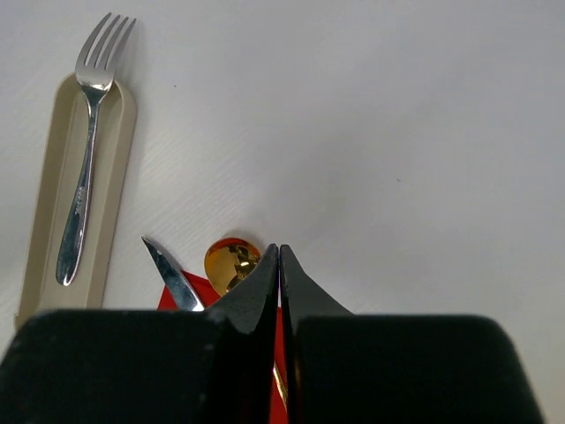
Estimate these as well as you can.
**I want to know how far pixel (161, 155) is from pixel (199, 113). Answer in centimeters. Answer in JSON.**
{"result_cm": 4.0}

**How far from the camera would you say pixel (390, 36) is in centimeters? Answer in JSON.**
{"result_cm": 23.3}

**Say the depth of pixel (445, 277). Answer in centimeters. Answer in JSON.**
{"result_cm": 23.6}

